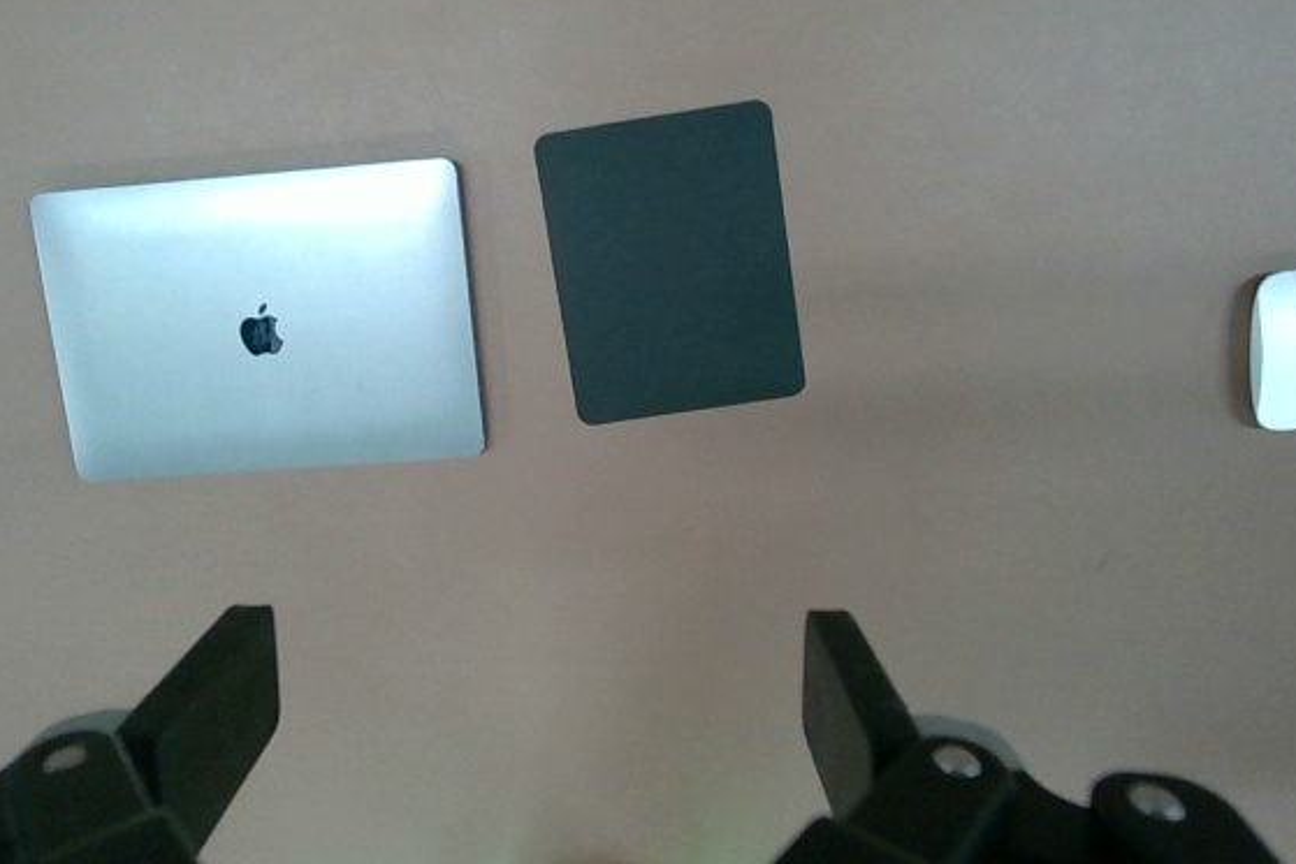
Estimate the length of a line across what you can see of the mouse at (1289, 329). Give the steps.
Actual size ≈ 11.3 cm
Edges: (1289, 272), (1289, 432)
Size in pixels = 432 - 272 = 160 px
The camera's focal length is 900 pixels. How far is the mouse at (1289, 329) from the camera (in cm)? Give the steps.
Distance from the camera = focal length × actual size / size in pixels = 900 × 11.3 / 160 = 63.6 cm
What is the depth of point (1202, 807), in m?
0.094
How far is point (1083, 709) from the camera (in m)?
0.676
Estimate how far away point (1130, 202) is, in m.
0.619
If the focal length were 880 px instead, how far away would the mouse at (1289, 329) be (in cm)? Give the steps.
Distance from the camera = focal length × actual size / size in pixels = 880 × 11.3 / 160 = 62.1 cm
